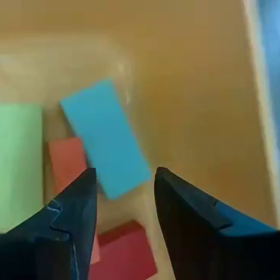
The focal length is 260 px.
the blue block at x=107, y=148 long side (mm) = 54
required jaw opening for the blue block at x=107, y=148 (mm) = 25
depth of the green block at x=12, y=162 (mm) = 117
